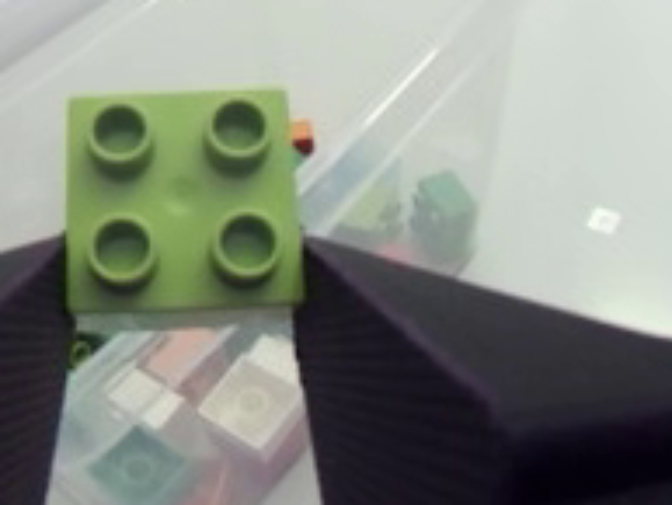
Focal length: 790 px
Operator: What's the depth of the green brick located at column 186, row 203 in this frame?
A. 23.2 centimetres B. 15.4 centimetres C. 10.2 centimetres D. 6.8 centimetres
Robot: C
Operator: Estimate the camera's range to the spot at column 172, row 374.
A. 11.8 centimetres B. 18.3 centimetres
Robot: B
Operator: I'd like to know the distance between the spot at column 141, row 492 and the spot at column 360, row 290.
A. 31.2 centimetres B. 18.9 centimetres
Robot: B
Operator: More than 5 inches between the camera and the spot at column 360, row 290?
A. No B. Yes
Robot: A
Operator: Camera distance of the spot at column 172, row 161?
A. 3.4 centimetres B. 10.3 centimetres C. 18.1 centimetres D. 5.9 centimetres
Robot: B
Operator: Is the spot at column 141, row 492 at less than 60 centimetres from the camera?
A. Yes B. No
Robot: A
